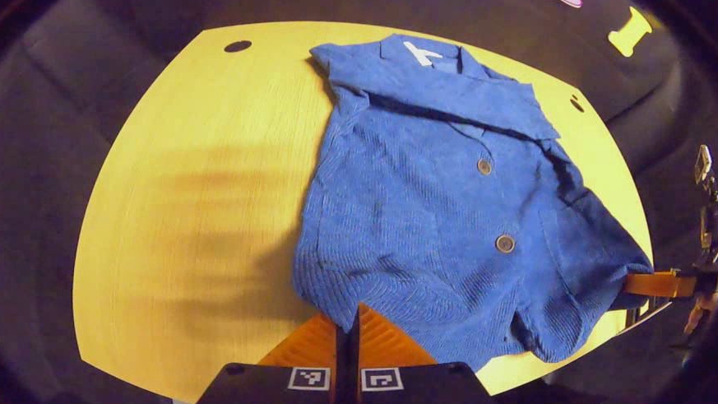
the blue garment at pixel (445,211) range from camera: 260 millimeters
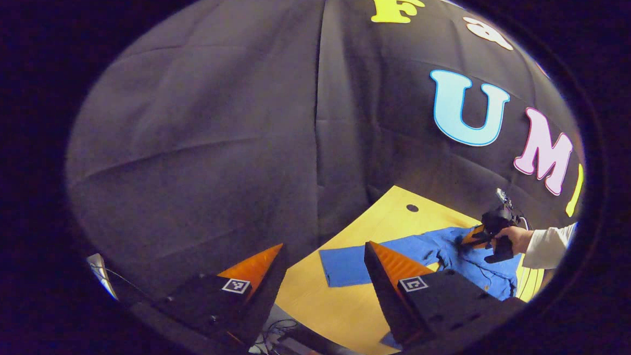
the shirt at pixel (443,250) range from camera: 366 millimeters
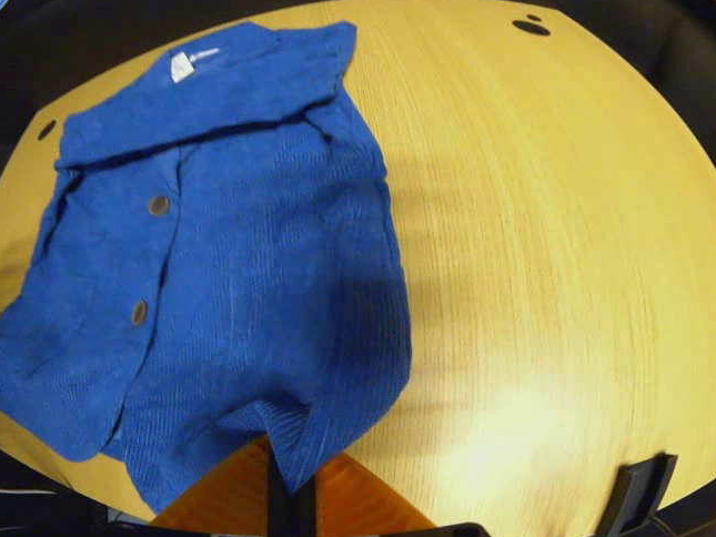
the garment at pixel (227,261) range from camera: 256 millimeters
